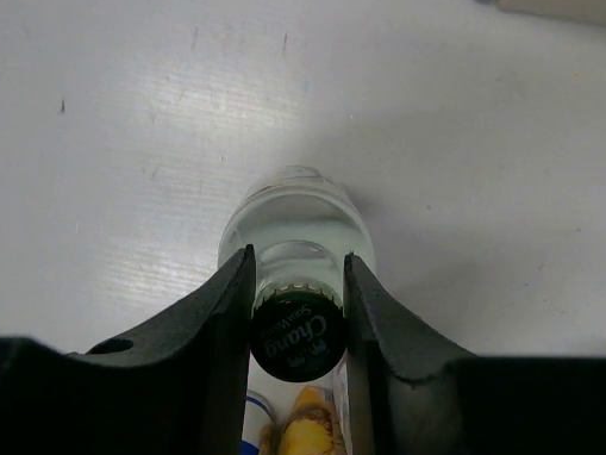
Is the spot at (368, 373) in front of the spot at (20, 273), as seen from the camera?
1: Yes
2: No
1
Length of the straight line joining the spot at (468, 13) and the spot at (23, 107)?
1: 0.332 meters
2: 0.690 meters
1
How far is the spot at (468, 13) from me, looking through this camera?
1: 0.677 meters
2: 0.334 meters
2
Can you tell how far the spot at (91, 44) is from the camera?
1: 0.331 meters
2: 0.204 meters
1
How far back from the lens is the spot at (488, 230)?
1: 0.209 meters
2: 0.358 meters
3: 0.122 meters
2
Is distance camera to the spot at (23, 107) smaller than 0.6 meters?
1: Yes
2: No
1
